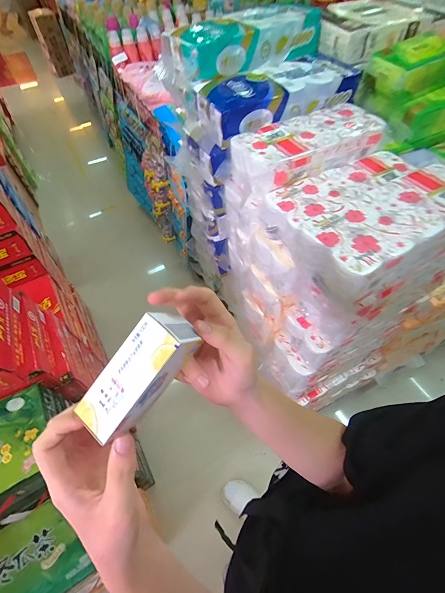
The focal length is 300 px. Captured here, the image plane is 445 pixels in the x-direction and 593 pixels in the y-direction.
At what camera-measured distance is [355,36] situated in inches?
38.11

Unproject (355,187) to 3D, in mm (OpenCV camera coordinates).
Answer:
(355, -291, 806)

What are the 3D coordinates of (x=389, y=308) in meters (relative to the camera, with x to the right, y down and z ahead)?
(0.464, 0.032, 0.836)

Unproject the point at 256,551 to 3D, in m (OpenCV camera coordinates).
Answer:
(0.050, 0.374, 0.441)

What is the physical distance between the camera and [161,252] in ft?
8.619

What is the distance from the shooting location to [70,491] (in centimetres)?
23.1

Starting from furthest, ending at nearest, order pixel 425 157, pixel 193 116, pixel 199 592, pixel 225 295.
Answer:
pixel 225 295 → pixel 425 157 → pixel 193 116 → pixel 199 592

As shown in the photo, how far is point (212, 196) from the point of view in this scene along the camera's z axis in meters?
0.971

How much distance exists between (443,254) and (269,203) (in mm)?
447

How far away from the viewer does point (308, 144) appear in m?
0.797

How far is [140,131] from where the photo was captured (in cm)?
162.5

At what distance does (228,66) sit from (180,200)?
0.595 m

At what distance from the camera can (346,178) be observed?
827mm

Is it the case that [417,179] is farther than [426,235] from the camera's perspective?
Yes

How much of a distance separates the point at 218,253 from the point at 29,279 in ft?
2.421

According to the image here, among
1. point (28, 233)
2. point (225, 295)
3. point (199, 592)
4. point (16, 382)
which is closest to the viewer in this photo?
point (199, 592)

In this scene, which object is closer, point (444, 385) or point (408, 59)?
point (408, 59)

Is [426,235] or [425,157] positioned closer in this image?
[426,235]

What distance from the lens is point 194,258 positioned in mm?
1584

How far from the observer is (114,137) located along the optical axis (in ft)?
7.133

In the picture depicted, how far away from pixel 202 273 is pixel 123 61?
1.307m

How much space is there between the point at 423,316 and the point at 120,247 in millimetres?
2433

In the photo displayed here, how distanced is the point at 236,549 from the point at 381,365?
0.995 meters
